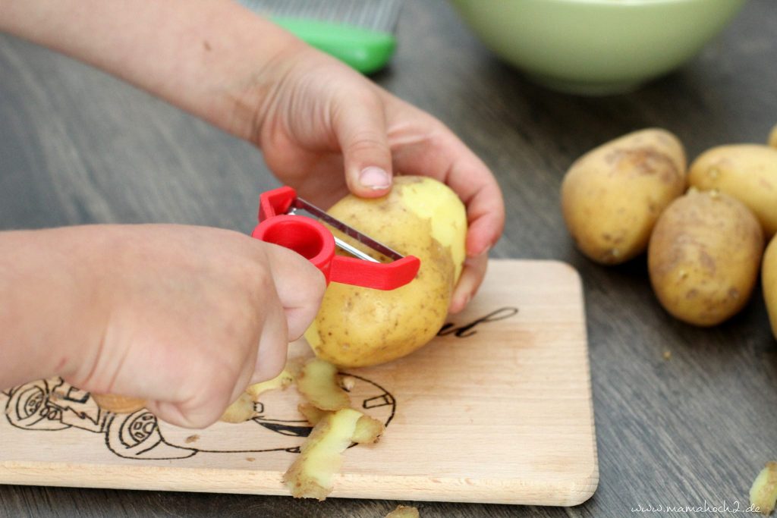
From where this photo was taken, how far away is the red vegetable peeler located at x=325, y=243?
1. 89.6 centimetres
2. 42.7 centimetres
2
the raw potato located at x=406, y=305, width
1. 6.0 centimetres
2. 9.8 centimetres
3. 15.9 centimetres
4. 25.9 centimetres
1
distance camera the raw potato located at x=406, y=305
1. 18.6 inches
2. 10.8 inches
1
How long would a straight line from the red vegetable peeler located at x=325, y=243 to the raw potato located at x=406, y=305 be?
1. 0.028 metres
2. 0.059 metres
2
